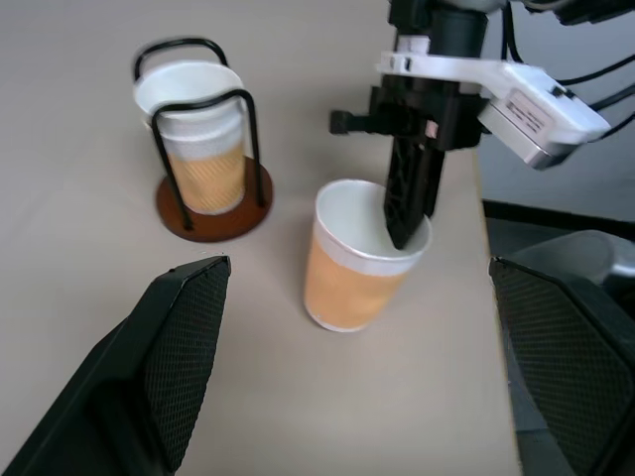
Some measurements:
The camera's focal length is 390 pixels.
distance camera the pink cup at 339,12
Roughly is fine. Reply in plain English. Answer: This image doesn't seem to have a pink cup in it.
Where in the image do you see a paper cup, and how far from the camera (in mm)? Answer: 196,123, 250 millimeters
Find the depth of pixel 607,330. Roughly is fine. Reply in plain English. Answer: 64 millimeters from the camera.
